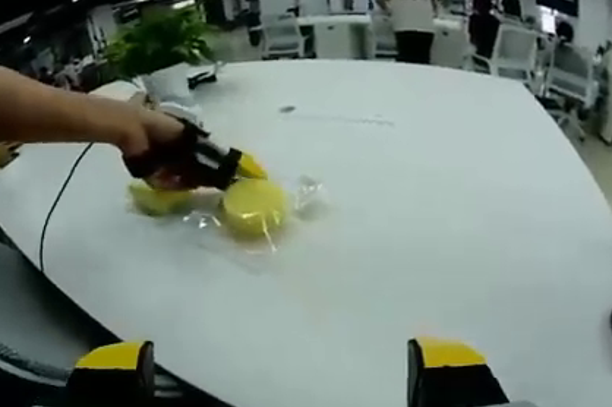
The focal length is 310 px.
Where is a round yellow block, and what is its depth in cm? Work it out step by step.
Pixel: (252, 202)
Edges: (223, 207), (286, 207)
Apparent size = 286 - 223 = 63 px
Actual size: about 7.7 cm
Depth = focal length * actual size / apparent size = 310 * 7.7 / 63 = 37.9 cm
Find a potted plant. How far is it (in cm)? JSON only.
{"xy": [154, 51], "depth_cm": 75.3}
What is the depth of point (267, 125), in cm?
65.3
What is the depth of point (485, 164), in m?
0.429
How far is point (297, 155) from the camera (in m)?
0.523
